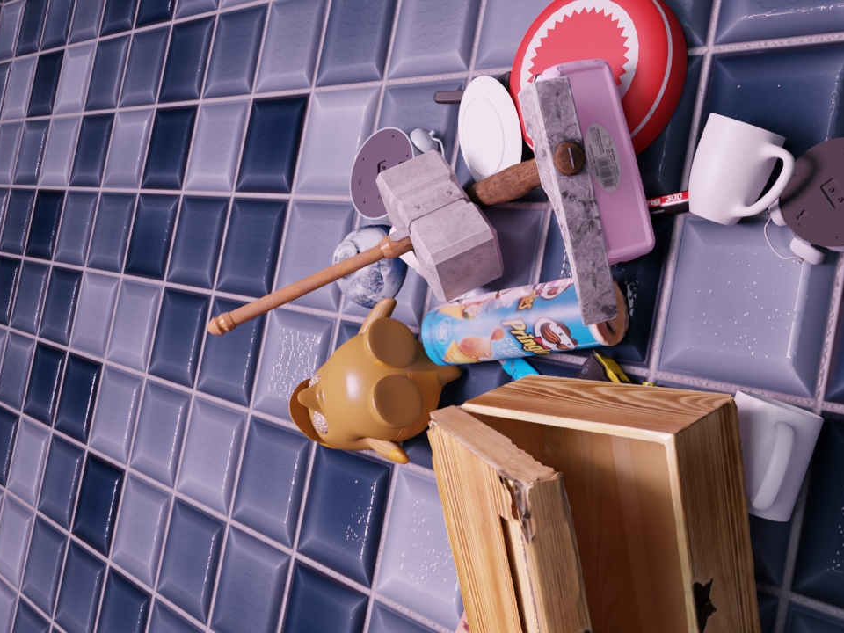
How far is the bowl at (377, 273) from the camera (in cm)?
106.2
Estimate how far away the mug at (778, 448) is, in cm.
66.9
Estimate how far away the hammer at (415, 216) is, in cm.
89.9
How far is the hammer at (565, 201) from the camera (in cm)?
84.2
